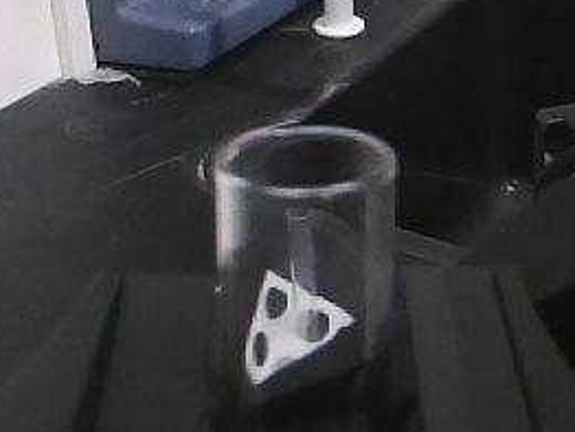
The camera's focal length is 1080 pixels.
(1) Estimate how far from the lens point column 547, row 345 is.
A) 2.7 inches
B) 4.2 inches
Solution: B
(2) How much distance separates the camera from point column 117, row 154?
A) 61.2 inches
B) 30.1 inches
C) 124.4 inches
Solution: B
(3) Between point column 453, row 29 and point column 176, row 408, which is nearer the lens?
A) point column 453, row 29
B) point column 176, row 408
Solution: B
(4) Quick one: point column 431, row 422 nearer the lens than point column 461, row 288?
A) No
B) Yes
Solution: B
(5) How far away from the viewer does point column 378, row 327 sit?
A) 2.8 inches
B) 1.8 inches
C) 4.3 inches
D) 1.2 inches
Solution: C
